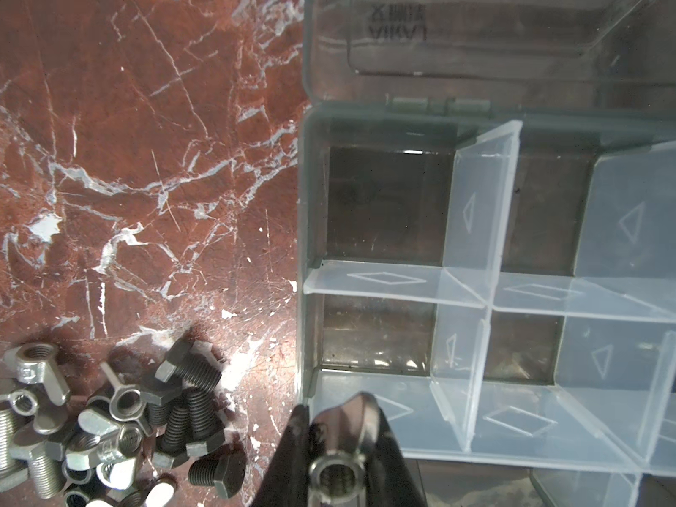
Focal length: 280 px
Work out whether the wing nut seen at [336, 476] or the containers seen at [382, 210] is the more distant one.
containers
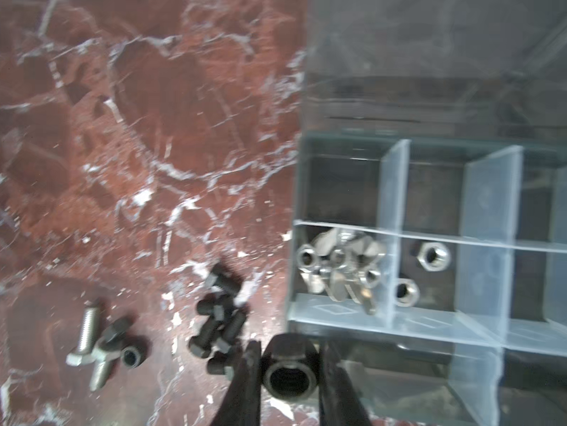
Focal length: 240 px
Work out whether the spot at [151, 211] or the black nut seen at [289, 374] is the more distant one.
spot at [151, 211]
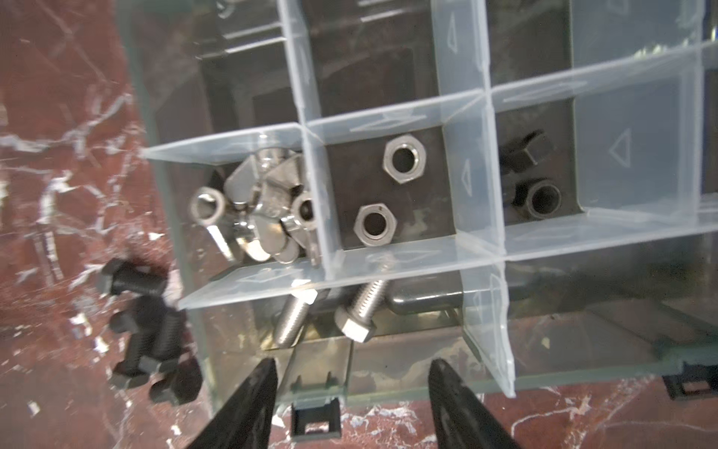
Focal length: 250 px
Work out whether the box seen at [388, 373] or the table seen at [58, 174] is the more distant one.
table
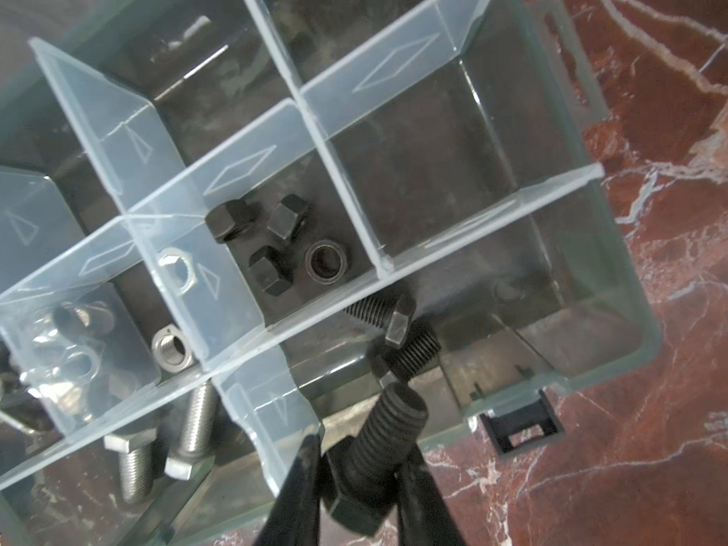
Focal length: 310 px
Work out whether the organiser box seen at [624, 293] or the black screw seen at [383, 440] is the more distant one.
organiser box
